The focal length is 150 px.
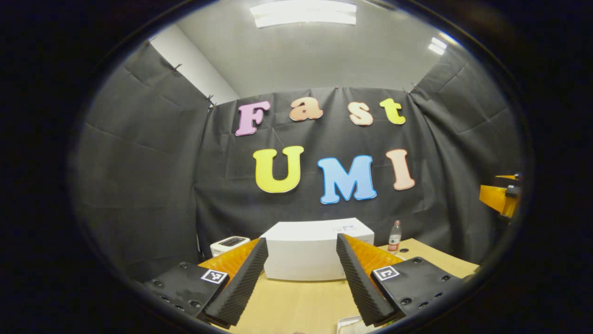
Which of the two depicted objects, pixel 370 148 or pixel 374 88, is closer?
pixel 370 148

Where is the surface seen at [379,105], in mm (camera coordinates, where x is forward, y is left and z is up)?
(1046, -710, 609)

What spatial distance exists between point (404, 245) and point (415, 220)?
23.3cm

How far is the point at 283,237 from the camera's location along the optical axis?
0.516 metres

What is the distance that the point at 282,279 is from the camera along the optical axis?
475 mm

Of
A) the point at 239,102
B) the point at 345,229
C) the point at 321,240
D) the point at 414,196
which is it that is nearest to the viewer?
the point at 321,240

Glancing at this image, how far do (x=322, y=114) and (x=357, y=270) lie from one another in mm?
1136

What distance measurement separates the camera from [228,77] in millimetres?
2088

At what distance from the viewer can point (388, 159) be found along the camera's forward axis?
0.906m

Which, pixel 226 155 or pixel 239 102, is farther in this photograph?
pixel 239 102

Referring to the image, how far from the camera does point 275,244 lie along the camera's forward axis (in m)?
0.483

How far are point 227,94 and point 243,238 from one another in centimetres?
266.8

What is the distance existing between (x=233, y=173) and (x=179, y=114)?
0.725 metres

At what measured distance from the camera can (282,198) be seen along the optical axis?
0.915 meters

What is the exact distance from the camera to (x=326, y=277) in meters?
0.433

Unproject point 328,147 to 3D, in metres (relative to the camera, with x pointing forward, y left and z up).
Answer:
(0.981, -0.212, 0.150)

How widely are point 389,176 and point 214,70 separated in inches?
117.59

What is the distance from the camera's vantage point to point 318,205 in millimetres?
884

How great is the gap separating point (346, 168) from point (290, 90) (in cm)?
94.3

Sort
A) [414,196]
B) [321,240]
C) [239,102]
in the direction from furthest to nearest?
1. [239,102]
2. [414,196]
3. [321,240]

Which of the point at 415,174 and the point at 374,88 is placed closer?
the point at 415,174

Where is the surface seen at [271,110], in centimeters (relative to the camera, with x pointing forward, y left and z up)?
(115.4, 21.3, 53.6)

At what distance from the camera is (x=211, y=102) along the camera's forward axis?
4.053 feet
